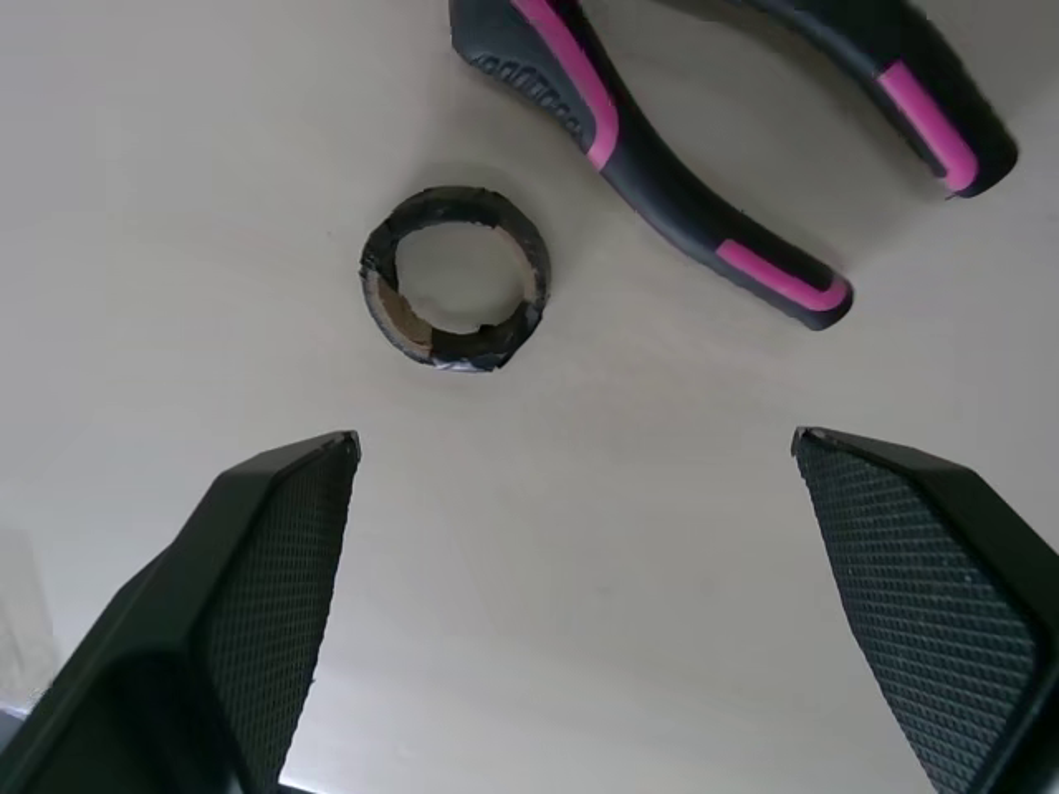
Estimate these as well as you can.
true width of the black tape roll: 3.9 cm
